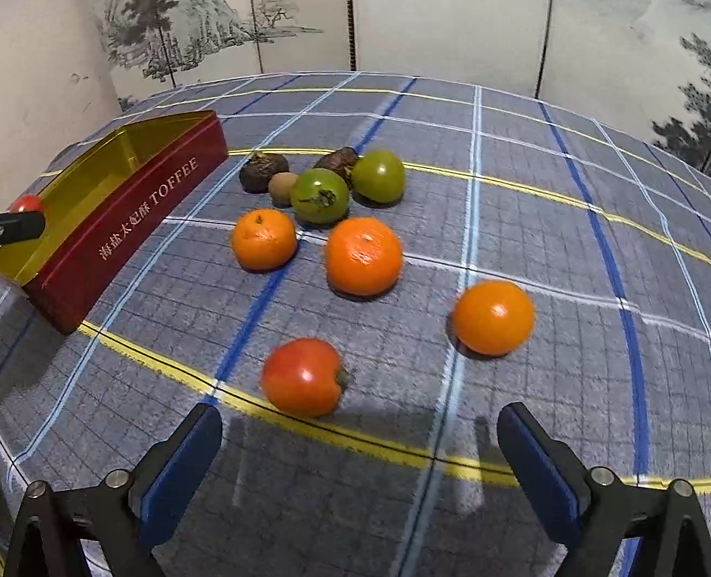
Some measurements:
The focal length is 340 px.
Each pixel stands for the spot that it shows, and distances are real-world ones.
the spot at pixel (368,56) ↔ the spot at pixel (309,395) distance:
36 inches.
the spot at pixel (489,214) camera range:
9 inches.
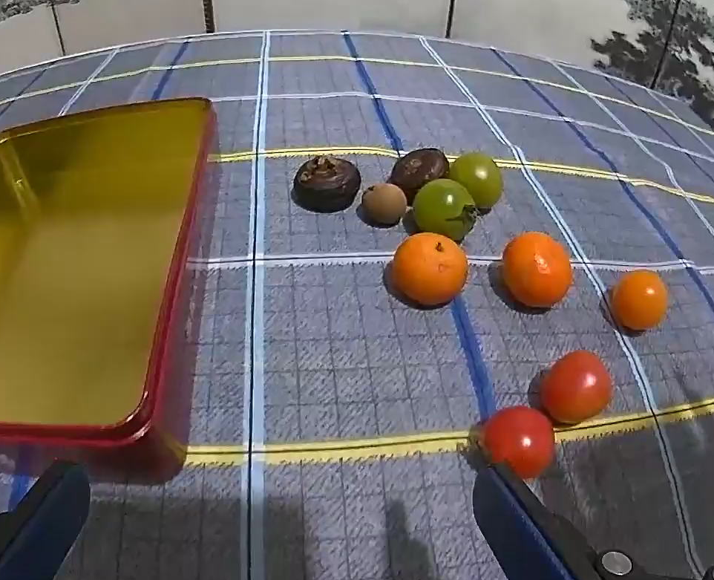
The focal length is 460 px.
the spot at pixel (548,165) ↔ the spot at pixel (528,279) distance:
7 inches.
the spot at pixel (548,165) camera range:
14 inches.
